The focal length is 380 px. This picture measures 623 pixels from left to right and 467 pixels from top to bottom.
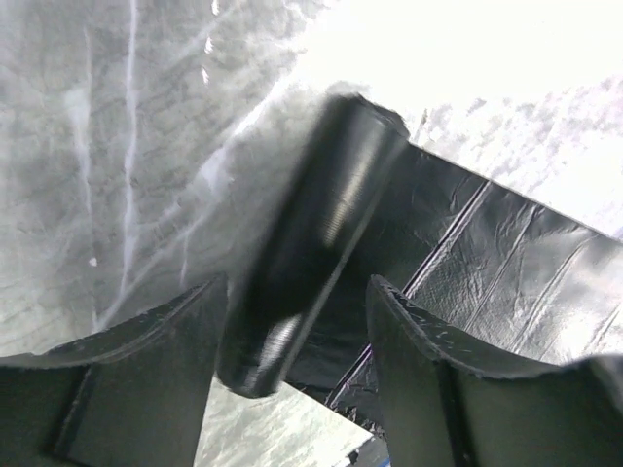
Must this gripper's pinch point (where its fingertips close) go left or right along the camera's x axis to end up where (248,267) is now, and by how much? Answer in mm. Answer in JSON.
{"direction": "left", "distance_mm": 20}

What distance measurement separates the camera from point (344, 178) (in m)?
0.14

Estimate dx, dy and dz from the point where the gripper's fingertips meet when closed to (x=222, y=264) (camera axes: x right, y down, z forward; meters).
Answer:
(-0.029, -0.007, 0.001)

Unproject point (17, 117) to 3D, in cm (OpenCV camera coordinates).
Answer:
(-7.2, -2.9, 9.3)

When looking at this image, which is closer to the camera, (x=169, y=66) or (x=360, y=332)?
(x=169, y=66)

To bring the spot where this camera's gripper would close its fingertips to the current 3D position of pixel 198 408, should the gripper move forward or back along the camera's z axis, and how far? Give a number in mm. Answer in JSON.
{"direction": "back", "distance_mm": 36}

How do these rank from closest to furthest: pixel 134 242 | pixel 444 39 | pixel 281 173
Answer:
pixel 134 242
pixel 281 173
pixel 444 39

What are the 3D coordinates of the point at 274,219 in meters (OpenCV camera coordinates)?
(-0.014, -0.007, 0.156)

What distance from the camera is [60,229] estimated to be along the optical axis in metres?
0.11

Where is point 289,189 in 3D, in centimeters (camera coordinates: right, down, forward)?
(-0.8, -1.9, 15.4)

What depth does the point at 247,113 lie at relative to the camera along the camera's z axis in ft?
0.42

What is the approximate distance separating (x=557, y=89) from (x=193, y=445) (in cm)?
29.6

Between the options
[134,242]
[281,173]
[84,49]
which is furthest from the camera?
[281,173]

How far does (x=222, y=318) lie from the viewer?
142 millimetres

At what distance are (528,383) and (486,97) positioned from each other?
0.20 m

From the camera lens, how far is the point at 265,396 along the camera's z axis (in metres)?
0.16

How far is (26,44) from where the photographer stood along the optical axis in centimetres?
8.8

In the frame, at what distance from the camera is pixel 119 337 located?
0.08 m

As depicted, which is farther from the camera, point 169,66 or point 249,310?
point 249,310

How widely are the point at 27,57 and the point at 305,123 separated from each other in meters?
0.09

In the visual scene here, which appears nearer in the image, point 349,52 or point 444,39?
point 349,52

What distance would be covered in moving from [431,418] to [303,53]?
11.8 centimetres

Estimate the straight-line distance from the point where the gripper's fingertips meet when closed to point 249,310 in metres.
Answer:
0.02

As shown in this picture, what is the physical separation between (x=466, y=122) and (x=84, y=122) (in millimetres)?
184

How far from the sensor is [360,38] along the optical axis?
143 millimetres

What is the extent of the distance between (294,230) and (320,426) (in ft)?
0.56

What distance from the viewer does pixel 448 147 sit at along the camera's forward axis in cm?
20.8
